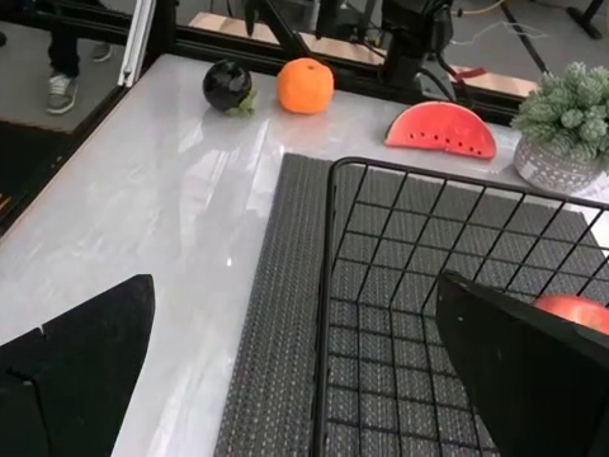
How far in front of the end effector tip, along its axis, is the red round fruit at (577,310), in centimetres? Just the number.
16

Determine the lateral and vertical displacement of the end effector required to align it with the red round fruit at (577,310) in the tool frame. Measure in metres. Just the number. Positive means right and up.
(+0.22, -0.11)

